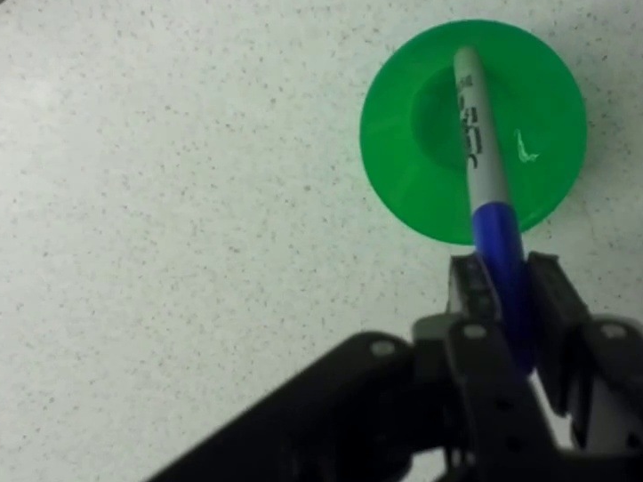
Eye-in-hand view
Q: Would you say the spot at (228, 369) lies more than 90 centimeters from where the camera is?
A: no
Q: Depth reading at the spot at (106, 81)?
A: roughly 32.4 centimeters
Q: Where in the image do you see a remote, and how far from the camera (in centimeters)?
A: I can't find the remote in this picture.
